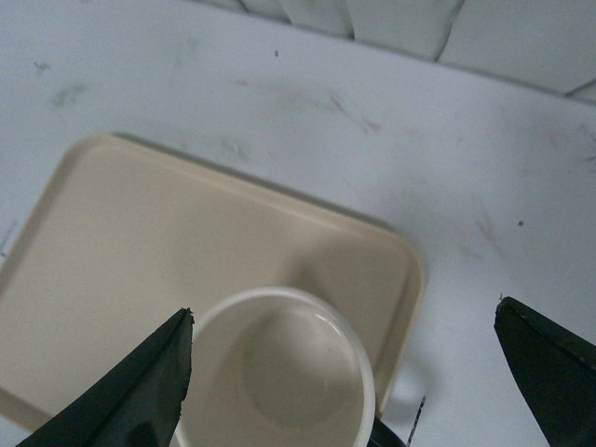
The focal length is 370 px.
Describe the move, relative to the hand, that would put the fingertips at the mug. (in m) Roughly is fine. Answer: 0.02 m to the left / 0.14 m down / 0.09 m forward
